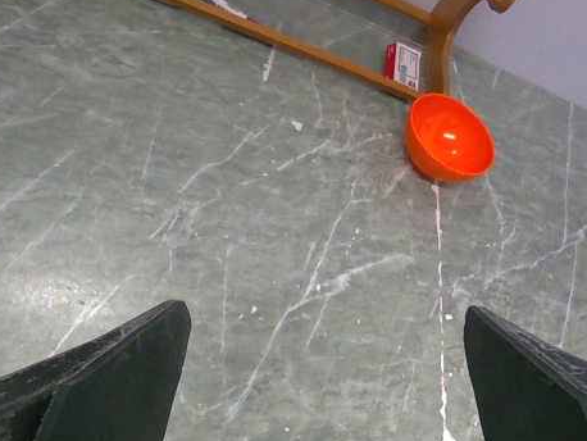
So which is further, the spot at (283, 290) or the spot at (248, 418)?
the spot at (283, 290)

So which is further, the spot at (338, 373) or the spot at (447, 77)?
the spot at (447, 77)

So which is further, the spot at (77, 249) or the spot at (269, 167)?
the spot at (269, 167)

Estimate how far from the lens the spot at (356, 81) is. Answer in cm. Round it.
approximately 63 cm

